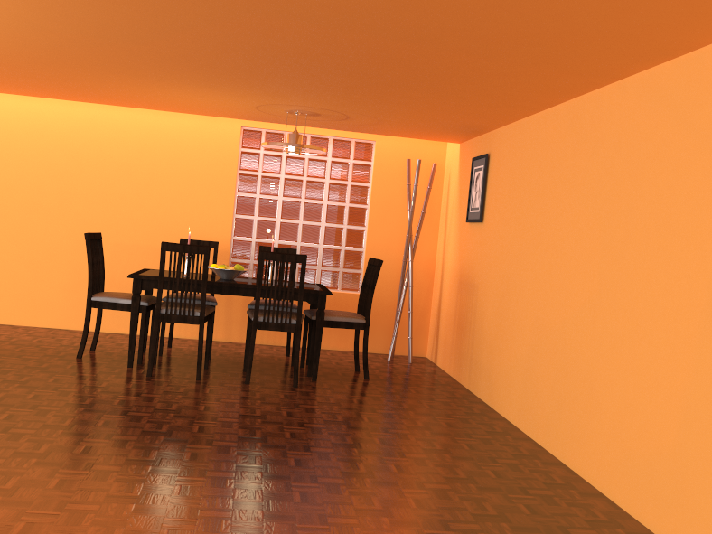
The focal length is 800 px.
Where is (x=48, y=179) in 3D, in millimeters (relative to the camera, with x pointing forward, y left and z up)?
(6156, 2376, 677)

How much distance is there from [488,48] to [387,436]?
1.86m

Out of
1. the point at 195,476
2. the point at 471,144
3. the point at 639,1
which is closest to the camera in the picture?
the point at 639,1

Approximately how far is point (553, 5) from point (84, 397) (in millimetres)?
2931

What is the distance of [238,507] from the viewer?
8.87 ft

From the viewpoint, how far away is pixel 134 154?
6.22 meters

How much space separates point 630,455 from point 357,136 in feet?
12.9

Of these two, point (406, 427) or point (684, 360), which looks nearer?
point (684, 360)

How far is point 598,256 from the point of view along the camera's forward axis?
11.5 ft

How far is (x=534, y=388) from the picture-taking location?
4125 millimetres

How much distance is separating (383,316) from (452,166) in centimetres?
133

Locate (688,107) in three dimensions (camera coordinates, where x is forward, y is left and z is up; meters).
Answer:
(2.86, -1.18, 0.57)

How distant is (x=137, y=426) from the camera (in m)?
3.59

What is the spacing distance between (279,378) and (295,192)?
187 centimetres

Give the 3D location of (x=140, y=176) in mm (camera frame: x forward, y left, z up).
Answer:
(6238, 1685, 707)

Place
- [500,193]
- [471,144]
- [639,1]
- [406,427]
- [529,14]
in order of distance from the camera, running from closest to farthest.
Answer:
[639,1], [529,14], [406,427], [500,193], [471,144]

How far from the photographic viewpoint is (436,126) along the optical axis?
17.5 ft

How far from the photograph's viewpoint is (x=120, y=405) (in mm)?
3961

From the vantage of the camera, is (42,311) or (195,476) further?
(42,311)

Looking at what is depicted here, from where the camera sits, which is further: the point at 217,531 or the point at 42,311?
the point at 42,311

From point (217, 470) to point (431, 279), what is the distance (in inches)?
147

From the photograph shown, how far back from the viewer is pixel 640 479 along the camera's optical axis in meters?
2.98

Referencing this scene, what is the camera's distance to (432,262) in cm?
656
